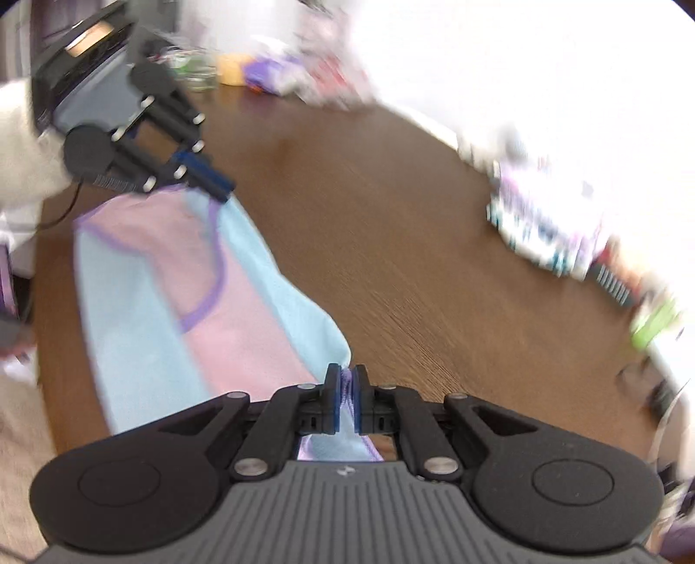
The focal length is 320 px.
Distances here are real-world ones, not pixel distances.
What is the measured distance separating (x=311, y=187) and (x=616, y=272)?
52.2cm

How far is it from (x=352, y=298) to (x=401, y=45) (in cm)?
74.2

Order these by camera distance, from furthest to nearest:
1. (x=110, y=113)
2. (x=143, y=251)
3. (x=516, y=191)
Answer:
(x=516, y=191) → (x=143, y=251) → (x=110, y=113)

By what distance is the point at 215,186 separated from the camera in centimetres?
24.2

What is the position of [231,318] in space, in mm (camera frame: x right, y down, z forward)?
(-93, 19, 247)

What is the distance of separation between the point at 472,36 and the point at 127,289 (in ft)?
2.547

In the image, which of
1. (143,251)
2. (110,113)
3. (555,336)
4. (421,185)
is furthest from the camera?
(421,185)

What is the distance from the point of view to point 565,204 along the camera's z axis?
1.197 feet

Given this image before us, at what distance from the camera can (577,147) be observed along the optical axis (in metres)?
0.456

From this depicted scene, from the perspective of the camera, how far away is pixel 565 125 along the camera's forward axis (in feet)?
1.494

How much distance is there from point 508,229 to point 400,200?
16.3 centimetres

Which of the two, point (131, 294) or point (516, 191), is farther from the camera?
point (516, 191)

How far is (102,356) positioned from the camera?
196 mm

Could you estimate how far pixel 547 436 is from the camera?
5.8 centimetres

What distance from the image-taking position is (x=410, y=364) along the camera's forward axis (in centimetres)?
26.5

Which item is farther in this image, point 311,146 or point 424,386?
point 311,146

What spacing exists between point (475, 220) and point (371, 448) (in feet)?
1.194

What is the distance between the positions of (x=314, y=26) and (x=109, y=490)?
40.55 inches

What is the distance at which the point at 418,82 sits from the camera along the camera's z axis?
0.669 meters

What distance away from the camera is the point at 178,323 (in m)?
0.232

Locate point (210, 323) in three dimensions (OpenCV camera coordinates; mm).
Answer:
(-109, 23, 240)

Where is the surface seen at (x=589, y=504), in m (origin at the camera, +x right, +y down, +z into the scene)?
(0.040, 0.035, 0.034)

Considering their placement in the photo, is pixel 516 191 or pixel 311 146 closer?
pixel 516 191
